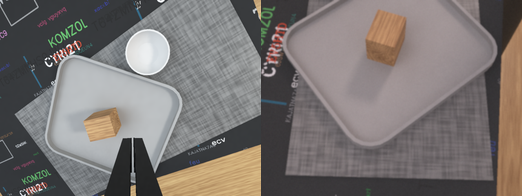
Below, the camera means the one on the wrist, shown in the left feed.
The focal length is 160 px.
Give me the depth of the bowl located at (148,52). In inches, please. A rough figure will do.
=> 13 inches
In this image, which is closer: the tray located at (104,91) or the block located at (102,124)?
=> the block
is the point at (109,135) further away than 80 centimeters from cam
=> no
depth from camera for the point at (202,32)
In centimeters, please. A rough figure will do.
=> 32 centimeters
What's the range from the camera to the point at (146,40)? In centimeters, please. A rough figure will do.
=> 33 centimeters
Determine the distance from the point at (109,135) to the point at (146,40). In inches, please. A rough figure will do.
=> 8 inches
